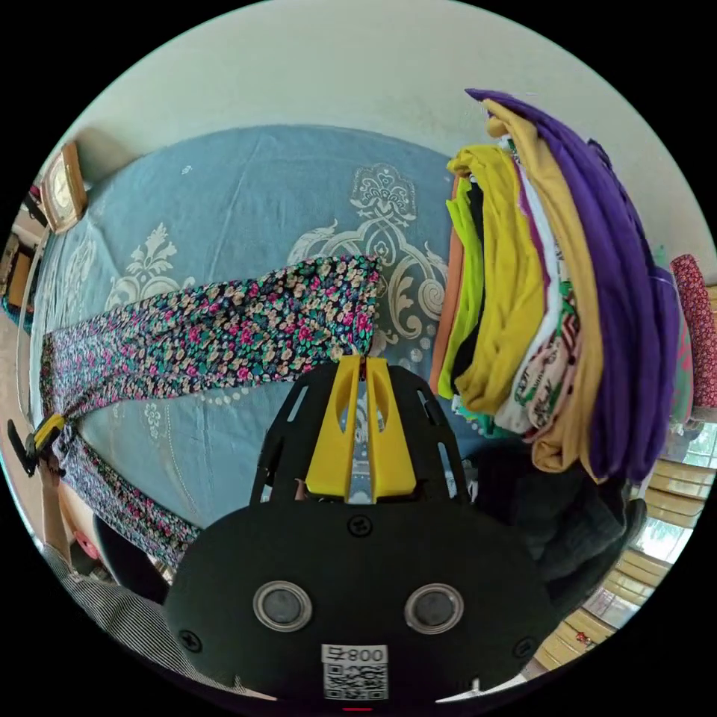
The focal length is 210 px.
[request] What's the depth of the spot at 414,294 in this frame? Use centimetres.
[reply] 24.5
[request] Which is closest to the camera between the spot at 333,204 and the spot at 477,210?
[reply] spot at 477,210
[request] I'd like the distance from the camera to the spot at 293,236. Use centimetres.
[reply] 22.1
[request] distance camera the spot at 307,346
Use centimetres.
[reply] 21.3
